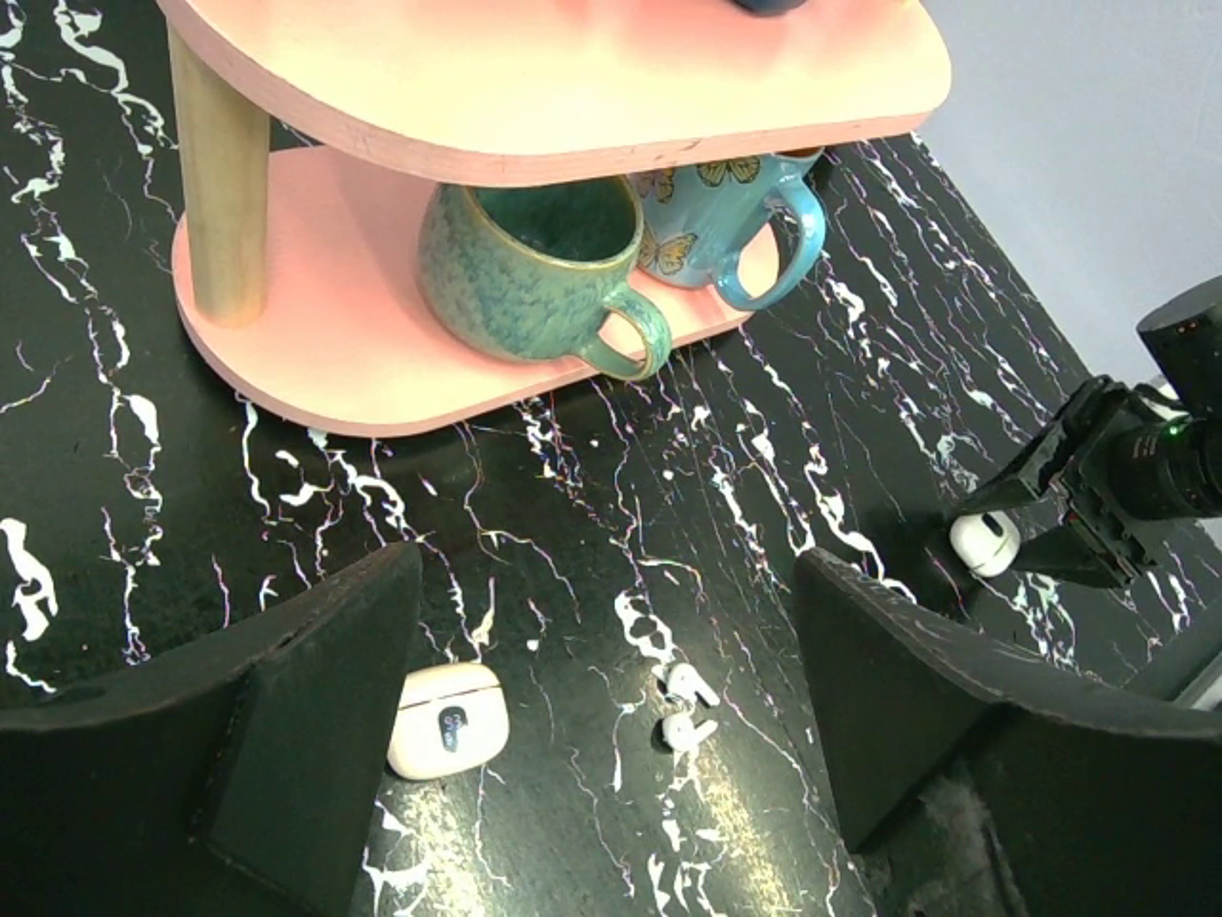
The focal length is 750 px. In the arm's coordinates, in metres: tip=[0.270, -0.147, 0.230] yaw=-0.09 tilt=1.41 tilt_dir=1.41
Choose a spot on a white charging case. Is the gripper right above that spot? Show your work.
White charging case: at (451, 725)
Going straight down, the gripper lands at: (421, 734)
Error right in the picture ≈ 0.012 m
Error up in the picture ≈ 0.005 m
Picture right, in the arm's axes = (cos(yaw), sin(yaw)) = (cos(-0.09), sin(-0.09)) = (0.996, -0.090)
Picture up, in the arm's axes = (-sin(yaw), cos(yaw)) = (0.090, 0.996)
Move = error right × picture right + error up × picture up = 0.012 × (0.996, -0.090) + 0.005 × (0.090, 0.996) = (0.012, 0.004) m
New position = tip + move = (0.270, -0.147) + (0.012, 0.004) = (0.282, -0.143) m
Length of the move = √(0.012² + 0.004²) = 0.013 m
Lined up (within 0.02 m)? 0.013 < 0.02, so yes
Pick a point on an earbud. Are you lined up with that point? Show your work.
Earbud: at (680, 734)
Going straight down, the gripper lands at: (421, 734)
Error right in the picture ≈ 0.129 m
Error up in the picture ≈ 0.014 m
Picture right, in the arm's axes = (cos(yaw), sin(yaw)) = (cos(-0.09), sin(-0.09)) = (0.996, -0.090)
Picture up, in the arm's axes = (-sin(yaw), cos(yaw)) = (0.090, 0.996)
Move = error right × picture right + error up × picture up = 0.129 × (0.996, -0.090) + 0.014 × (0.090, 0.996) = (0.130, 0.002) m
New position = tip + move = (0.270, -0.147) + (0.130, 0.002) = (0.400, -0.145) m
Length of the move = √(0.130² + 0.002²) = 0.130 m
Lined up (within 0.02 m)? 0.130 ≥ 0.02, so no
